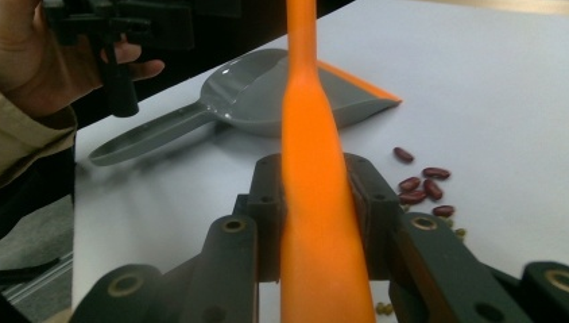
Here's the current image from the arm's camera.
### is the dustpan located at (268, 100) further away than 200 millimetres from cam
yes

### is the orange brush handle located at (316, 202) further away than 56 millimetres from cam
yes

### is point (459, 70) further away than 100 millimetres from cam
yes

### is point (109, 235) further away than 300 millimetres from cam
no

